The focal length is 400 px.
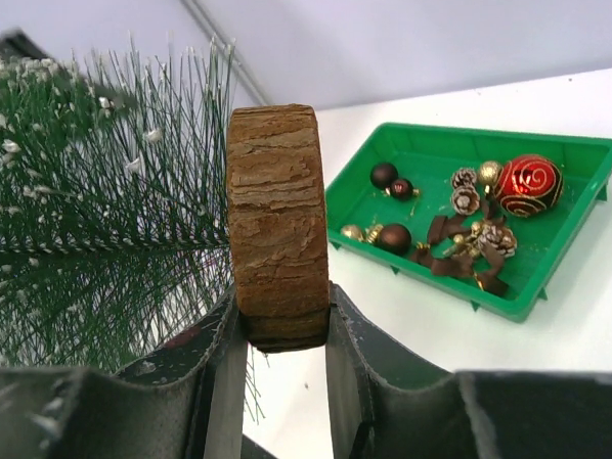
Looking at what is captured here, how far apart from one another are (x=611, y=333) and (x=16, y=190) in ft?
1.632

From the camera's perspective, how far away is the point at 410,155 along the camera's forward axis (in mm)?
720

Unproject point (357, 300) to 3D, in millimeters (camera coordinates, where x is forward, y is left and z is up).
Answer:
(590, -76, -104)

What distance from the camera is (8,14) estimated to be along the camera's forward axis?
0.696 metres

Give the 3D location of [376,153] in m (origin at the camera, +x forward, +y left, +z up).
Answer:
(0.729, -0.126, 0.137)

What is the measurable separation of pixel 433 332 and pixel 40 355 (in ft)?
1.441

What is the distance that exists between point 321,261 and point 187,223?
0.062 meters

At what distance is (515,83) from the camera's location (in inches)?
27.66

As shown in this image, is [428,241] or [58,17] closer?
[428,241]

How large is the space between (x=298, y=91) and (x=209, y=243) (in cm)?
93.2

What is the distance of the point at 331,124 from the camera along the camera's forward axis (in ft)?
3.118

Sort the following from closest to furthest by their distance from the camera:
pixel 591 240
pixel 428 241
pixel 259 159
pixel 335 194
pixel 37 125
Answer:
1. pixel 259 159
2. pixel 37 125
3. pixel 591 240
4. pixel 428 241
5. pixel 335 194

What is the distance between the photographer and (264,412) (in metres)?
0.552

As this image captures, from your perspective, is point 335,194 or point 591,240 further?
point 335,194

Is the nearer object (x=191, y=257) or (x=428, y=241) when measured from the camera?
(x=191, y=257)

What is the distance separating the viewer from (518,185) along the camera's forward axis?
48.6 cm

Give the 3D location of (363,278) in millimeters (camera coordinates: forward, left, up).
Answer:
(608, -87, -74)

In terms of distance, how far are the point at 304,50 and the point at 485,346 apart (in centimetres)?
72.0

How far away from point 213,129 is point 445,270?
37.9 cm

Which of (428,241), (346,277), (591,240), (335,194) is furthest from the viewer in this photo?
(335,194)

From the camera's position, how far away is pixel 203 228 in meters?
0.148

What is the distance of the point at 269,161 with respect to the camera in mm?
109

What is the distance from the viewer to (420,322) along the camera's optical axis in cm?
51.5
